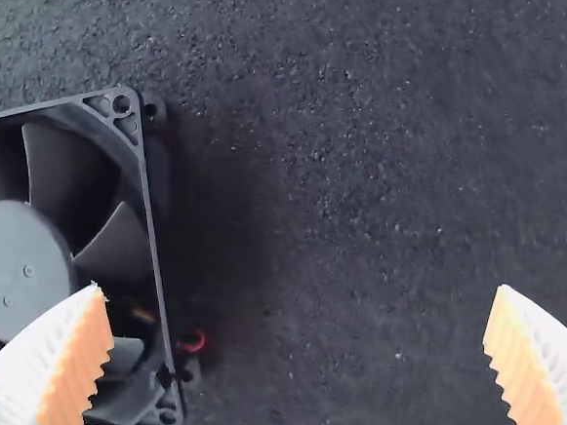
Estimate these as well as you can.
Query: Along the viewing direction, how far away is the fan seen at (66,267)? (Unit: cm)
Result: about 13.0 centimetres
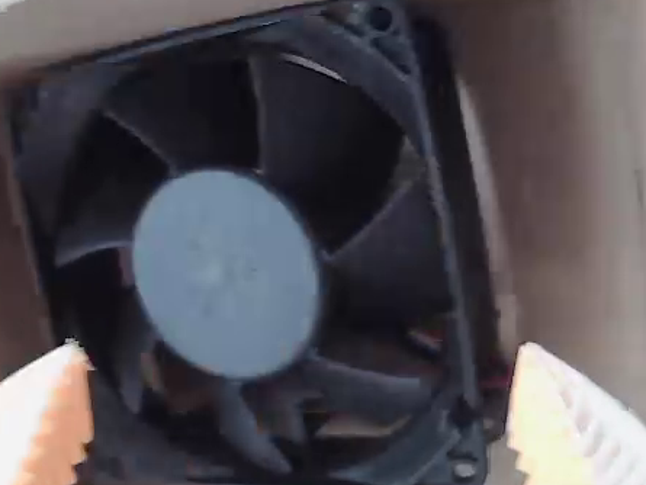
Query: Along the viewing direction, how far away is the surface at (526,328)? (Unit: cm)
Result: about 17.5 centimetres
